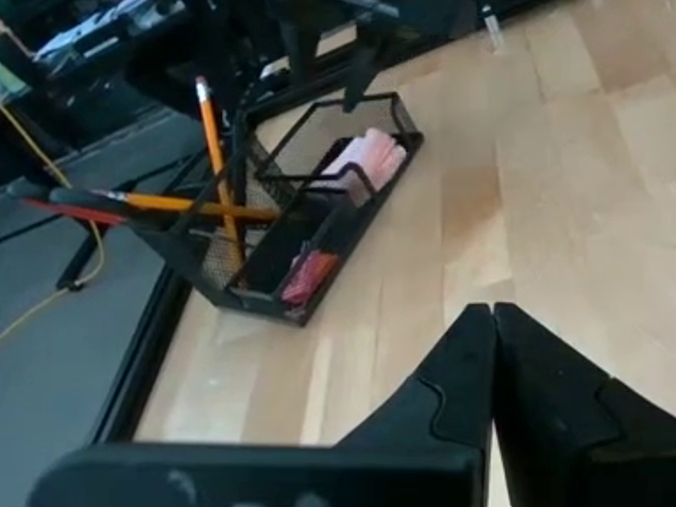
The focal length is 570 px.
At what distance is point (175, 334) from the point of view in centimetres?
49.9

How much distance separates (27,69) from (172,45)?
1.634 feet

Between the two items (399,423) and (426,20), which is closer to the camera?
(399,423)

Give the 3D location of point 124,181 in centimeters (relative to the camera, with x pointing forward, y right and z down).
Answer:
(319.4, -110.6, -38.5)

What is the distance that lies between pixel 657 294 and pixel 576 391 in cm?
25.7

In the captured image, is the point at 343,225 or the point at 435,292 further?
the point at 343,225

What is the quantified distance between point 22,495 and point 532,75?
1.968 metres

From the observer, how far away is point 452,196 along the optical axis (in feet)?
1.405

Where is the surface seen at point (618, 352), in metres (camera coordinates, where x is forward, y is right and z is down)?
(0.274, 0.142, 0.051)

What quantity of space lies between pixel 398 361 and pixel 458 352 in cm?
27.4

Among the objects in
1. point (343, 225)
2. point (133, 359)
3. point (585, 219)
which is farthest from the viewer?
point (133, 359)

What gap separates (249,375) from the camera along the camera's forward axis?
0.415m

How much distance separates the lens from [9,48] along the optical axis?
203.1 centimetres

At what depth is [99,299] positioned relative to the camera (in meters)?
2.486

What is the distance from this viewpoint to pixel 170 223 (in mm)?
405

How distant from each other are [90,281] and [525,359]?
2791mm

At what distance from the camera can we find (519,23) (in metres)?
0.559

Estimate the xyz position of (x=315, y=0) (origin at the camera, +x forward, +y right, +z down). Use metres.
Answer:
(0.376, -0.014, -0.166)

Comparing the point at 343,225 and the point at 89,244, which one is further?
the point at 89,244

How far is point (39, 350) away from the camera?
244.8 cm

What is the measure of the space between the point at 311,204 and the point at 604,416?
16.16 inches

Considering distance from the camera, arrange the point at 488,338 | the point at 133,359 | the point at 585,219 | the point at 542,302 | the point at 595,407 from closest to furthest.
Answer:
the point at 595,407
the point at 488,338
the point at 542,302
the point at 585,219
the point at 133,359

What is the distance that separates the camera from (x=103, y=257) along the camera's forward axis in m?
2.764
